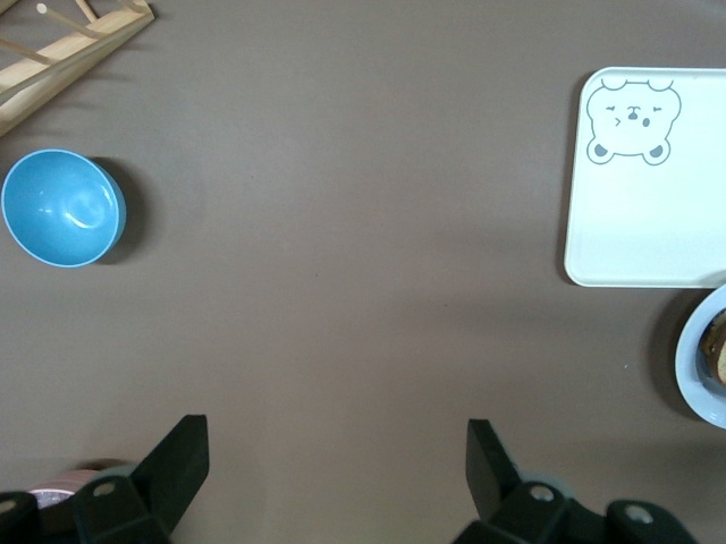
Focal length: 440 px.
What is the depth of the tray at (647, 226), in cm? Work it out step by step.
Physical size ≈ 27.1 cm
Edges: (645, 68), (645, 286)
Size in pixels = 286 - 68 = 218 px
Distance = focal length × physical size / size in pixels = 440 × 27.1 / 218 = 54.7 cm
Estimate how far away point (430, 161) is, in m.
0.55
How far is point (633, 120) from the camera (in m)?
0.54
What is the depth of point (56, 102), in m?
0.53
